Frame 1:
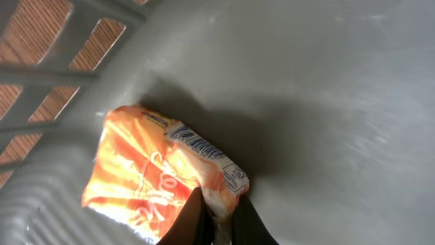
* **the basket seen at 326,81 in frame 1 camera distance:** 9.3cm.
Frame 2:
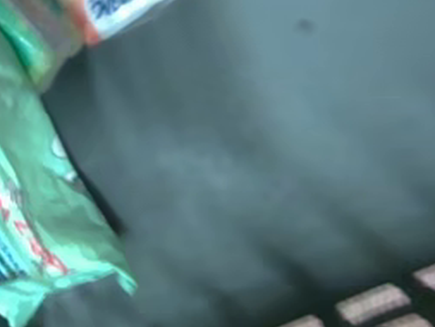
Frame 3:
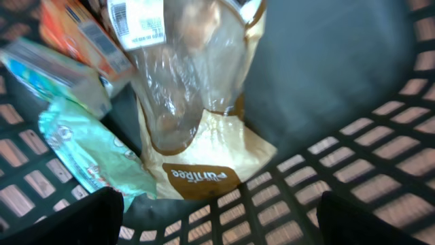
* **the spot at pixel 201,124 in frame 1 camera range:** 11.0cm.
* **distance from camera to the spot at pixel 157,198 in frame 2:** 24.8cm.
